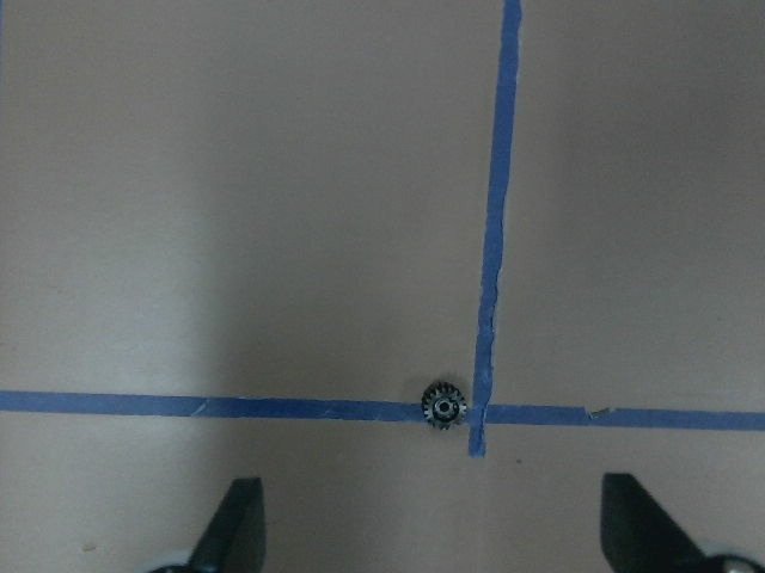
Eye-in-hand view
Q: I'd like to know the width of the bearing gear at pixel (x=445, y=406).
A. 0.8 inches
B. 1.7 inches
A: A. 0.8 inches
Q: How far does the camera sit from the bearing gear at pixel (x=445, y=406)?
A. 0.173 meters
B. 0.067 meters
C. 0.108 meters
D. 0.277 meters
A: D. 0.277 meters
